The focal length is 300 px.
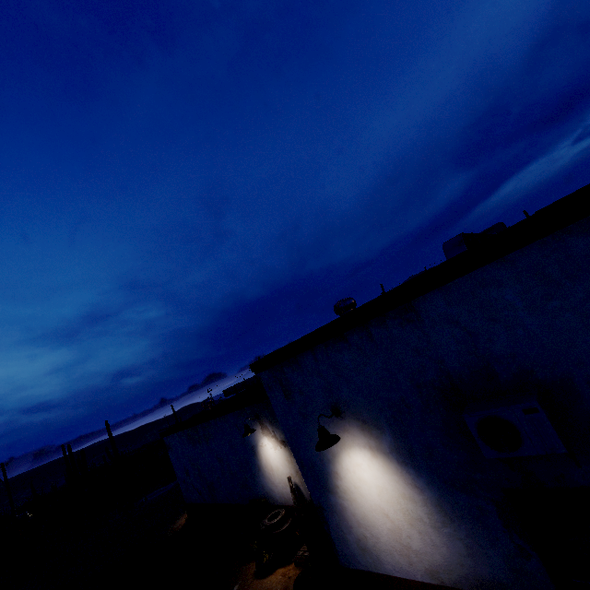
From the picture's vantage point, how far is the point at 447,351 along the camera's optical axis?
12.8ft

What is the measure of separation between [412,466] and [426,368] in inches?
64.0

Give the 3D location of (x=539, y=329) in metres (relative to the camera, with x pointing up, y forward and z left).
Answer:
(-0.38, 3.26, -2.70)

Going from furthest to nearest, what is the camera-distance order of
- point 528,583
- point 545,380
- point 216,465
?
point 216,465 → point 528,583 → point 545,380

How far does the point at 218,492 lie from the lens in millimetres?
11781

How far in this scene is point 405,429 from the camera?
4.46 meters

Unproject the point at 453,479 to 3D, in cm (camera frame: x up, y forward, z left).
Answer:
(-258, 412, -221)

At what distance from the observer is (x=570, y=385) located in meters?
3.17

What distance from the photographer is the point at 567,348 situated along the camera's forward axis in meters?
3.14

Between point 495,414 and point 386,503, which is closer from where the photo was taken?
point 495,414

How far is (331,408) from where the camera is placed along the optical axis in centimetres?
533

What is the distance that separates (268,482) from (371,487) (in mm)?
5723

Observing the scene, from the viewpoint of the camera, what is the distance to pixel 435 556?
175 inches

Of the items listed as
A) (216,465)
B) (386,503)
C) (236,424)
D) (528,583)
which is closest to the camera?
(528,583)

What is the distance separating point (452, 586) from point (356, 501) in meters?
1.65

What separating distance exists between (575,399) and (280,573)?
8.18 metres

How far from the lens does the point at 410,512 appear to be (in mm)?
4617

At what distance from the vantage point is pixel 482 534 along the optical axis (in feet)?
13.0

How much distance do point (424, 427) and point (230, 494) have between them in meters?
9.88

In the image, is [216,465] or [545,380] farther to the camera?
[216,465]

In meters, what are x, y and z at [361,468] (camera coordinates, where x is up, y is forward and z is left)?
(-3.00, 5.09, -1.15)

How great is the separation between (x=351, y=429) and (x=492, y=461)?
206 centimetres

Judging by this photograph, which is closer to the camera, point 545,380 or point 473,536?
point 545,380
